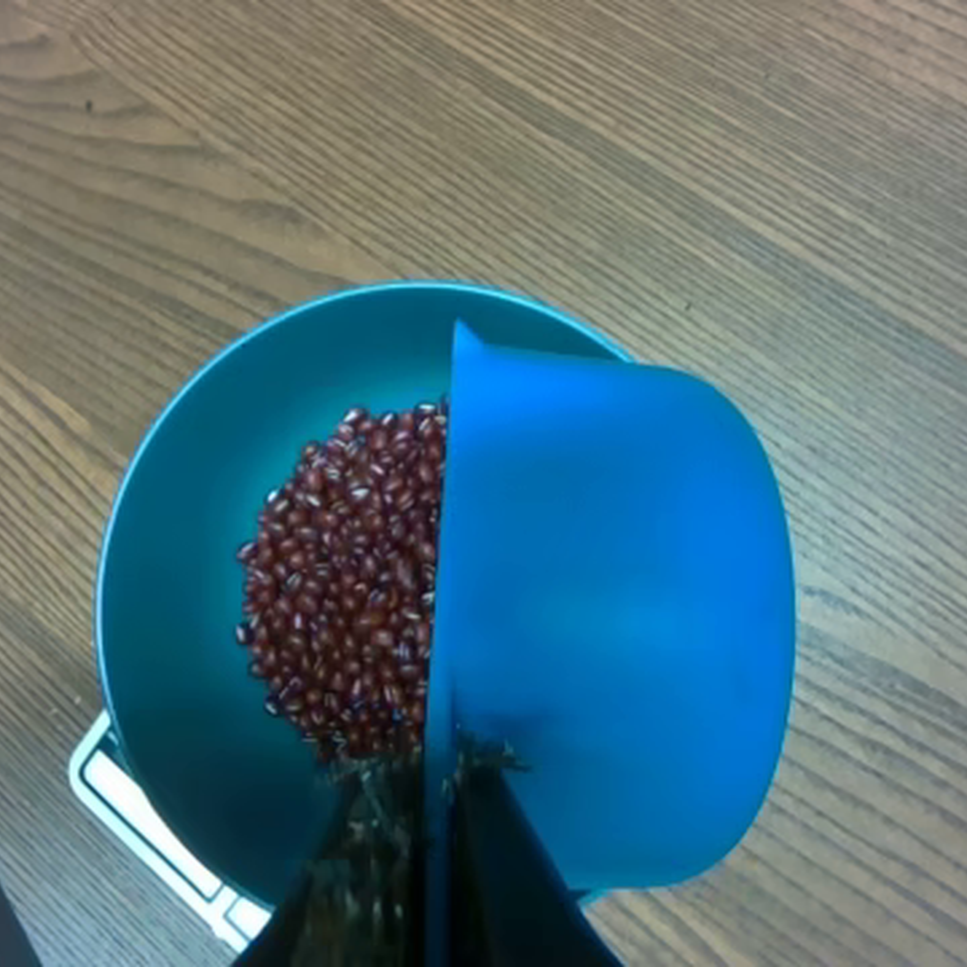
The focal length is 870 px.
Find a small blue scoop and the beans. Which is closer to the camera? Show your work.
Small blue scoop: at (632, 619), depth: about 10.3 cm
Beans: at (363, 581), depth: about 27.1 cm
Compare the depths: 10.3 < 27.1
Closer to the camera: small blue scoop
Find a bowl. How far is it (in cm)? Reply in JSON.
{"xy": [178, 592], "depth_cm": 26.1}
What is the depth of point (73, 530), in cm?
34.4
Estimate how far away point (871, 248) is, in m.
0.318
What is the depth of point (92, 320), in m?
0.356
